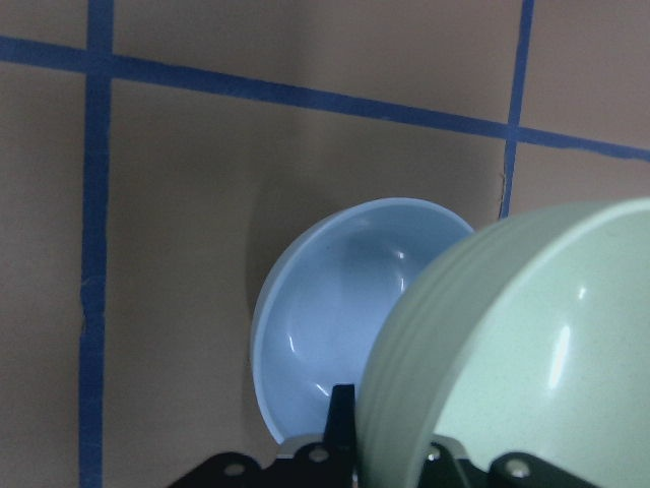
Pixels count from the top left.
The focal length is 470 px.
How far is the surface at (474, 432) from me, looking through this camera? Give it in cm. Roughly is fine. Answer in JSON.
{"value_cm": 16}
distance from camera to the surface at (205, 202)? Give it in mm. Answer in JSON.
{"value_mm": 227}
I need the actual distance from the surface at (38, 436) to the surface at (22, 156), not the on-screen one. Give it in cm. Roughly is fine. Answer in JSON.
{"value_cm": 12}
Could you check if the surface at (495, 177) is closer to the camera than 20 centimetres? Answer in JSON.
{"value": false}
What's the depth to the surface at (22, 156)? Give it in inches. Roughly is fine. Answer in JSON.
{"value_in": 8}
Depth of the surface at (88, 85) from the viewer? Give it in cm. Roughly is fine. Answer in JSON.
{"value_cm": 20}
